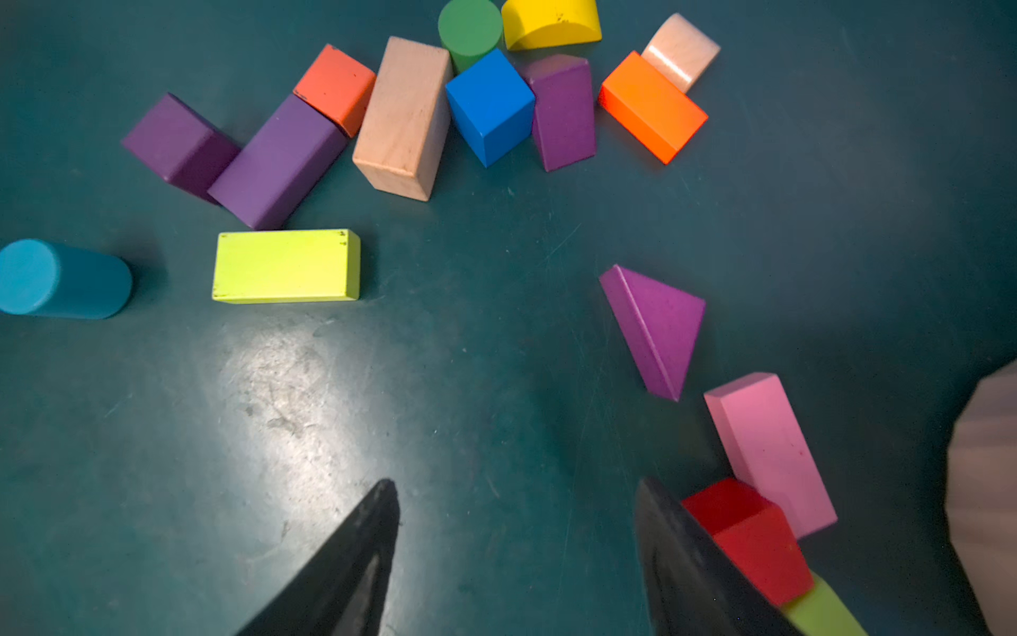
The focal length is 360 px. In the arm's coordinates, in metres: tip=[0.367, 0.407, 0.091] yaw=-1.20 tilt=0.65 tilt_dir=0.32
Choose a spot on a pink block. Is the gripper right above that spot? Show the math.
Pink block: pixel (750, 407)
Spot straight below the gripper: (505, 445)
Offset right in the picture ~ 0.109 m
Offset up in the picture ~ 0.018 m
Picture right, in the arm's axes = (cos(yaw), sin(yaw)) = (cos(-1.20), sin(-1.20)) = (0.362, -0.932)
Picture up, in the arm's axes = (-sin(yaw), cos(yaw)) = (0.932, 0.362)
Move = offset right * picture right + offset up * picture up = 0.109 * (0.362, -0.932) + 0.018 * (0.932, 0.362) = (0.056, -0.095) m
Goal = tip + move = (0.367, 0.407) + (0.056, -0.095) = (0.423, 0.312) m
Distance to move = sqrt(0.056**2 + (-0.095)**2) = 0.110 m
Lined up (within 0.02 m)? 0.110 >= 0.02, so no
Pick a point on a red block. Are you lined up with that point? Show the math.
Red block: pixel (743, 520)
Spot straight below the gripper: (505, 445)
Offset right in the picture ~ 0.093 m
Offset up in the picture ~ -0.021 m
Picture right, in the arm's axes = (cos(yaw), sin(yaw)) = (cos(-1.20), sin(-1.20)) = (0.362, -0.932)
Picture up, in the arm's axes = (-sin(yaw), cos(yaw)) = (0.932, 0.362)
Move = offset right * picture right + offset up * picture up = 0.093 * (0.362, -0.932) + (-0.021) * (0.932, 0.362) = (0.014, -0.094) m
Goal = tip + move = (0.367, 0.407) + (0.014, -0.094) = (0.381, 0.313) m
Distance to move = sqrt(0.014**2 + (-0.094)**2) = 0.095 m
Lined up (within 0.02 m)? 0.095 >= 0.02, so no
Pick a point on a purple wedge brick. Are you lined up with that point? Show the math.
Purple wedge brick: pixel (556, 76)
Spot straight below the gripper: (505, 445)
Offset right in the picture ~ 0.022 m
Offset up in the picture ~ 0.156 m
Picture right, in the arm's axes = (cos(yaw), sin(yaw)) = (cos(-1.20), sin(-1.20)) = (0.362, -0.932)
Picture up, in the arm's axes = (-sin(yaw), cos(yaw)) = (0.932, 0.362)
Move = offset right * picture right + offset up * picture up = 0.022 * (0.362, -0.932) + 0.156 * (0.932, 0.362) = (0.153, 0.036) m
Goal = tip + move = (0.367, 0.407) + (0.153, 0.036) = (0.520, 0.443) m
Distance to move = sqrt(0.153**2 + 0.036**2) = 0.157 m
Lined up (within 0.02 m)? 0.157 >= 0.02, so no
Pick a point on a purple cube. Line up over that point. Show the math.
Purple cube: pixel (280, 164)
Spot straight below the gripper: (505, 445)
Offset right in the picture ~ -0.110 m
Offset up in the picture ~ 0.123 m
Picture right, in the arm's axes = (cos(yaw), sin(yaw)) = (cos(-1.20), sin(-1.20)) = (0.362, -0.932)
Picture up, in the arm's axes = (-sin(yaw), cos(yaw)) = (0.932, 0.362)
Move = offset right * picture right + offset up * picture up = -0.110 * (0.362, -0.932) + 0.123 * (0.932, 0.362) = (0.075, 0.147) m
Goal = tip + move = (0.367, 0.407) + (0.075, 0.147) = (0.442, 0.554) m
Distance to move = sqrt(0.075**2 + 0.147**2) = 0.165 m
Lined up before the move (within 0.02 m)? 0.165 >= 0.02, so no
